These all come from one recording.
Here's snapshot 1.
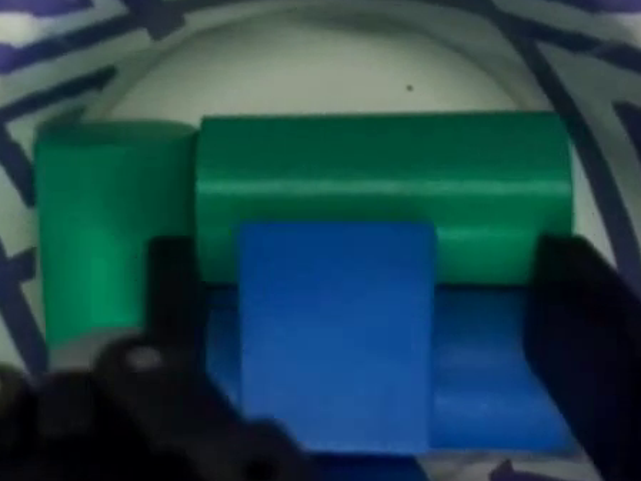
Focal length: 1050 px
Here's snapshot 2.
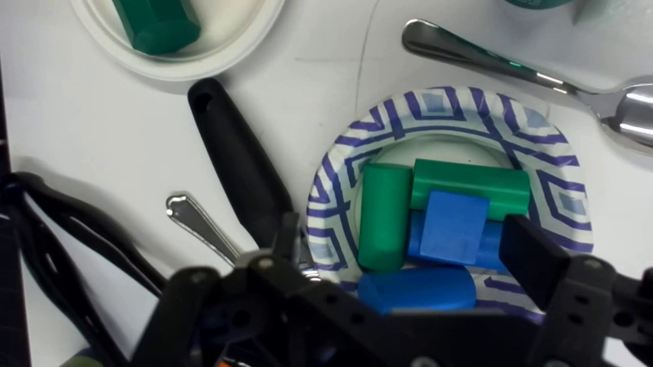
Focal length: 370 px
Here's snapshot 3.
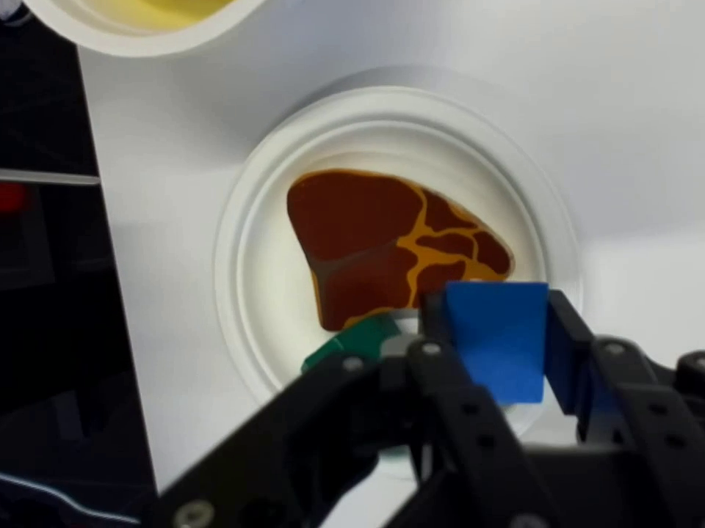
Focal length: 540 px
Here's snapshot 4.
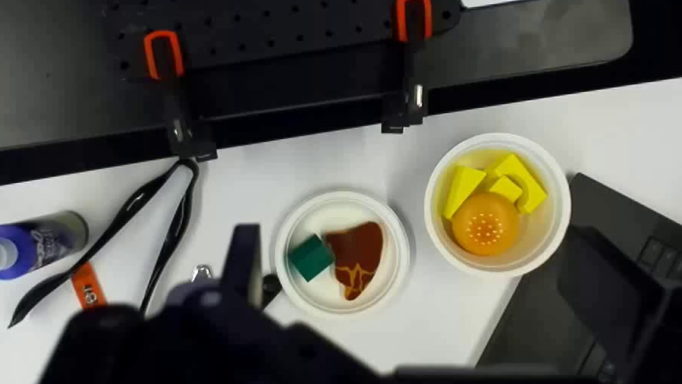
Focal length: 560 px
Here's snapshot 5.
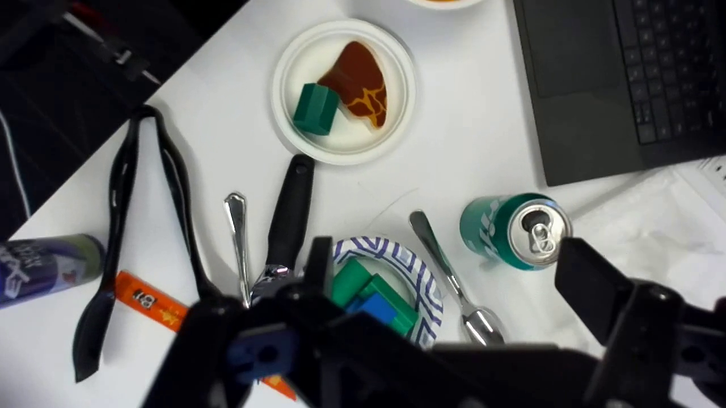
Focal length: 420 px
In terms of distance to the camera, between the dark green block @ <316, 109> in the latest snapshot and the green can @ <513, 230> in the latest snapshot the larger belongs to the dark green block.
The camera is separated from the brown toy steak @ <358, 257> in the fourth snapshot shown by 0.64 meters.
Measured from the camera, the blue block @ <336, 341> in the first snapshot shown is 0.15 meters away.
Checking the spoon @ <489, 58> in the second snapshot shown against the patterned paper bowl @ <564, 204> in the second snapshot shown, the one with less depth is the patterned paper bowl.
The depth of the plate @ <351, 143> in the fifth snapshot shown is 0.44 meters.
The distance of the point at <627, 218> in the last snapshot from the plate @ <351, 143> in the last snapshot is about 0.31 meters.
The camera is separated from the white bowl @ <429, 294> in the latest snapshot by 0.41 meters.
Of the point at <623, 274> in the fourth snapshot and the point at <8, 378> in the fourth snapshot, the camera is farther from the point at <8, 378> in the fourth snapshot.
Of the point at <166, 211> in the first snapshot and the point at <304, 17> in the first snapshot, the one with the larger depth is the point at <304, 17> in the first snapshot.
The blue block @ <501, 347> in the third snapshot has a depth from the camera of 0.15 meters.
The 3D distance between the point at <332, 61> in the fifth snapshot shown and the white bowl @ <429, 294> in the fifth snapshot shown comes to 0.26 meters.
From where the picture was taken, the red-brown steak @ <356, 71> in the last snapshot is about 0.43 meters away.
